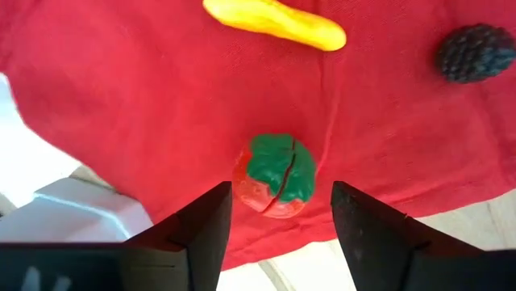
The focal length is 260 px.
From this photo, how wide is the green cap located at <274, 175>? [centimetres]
3.3 cm
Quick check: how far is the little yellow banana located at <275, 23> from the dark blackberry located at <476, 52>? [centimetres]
7.8 cm
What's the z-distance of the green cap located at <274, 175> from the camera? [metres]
0.117 m
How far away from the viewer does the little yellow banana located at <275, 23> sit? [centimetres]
11.5 cm
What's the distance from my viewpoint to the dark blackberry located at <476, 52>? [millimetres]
95 mm
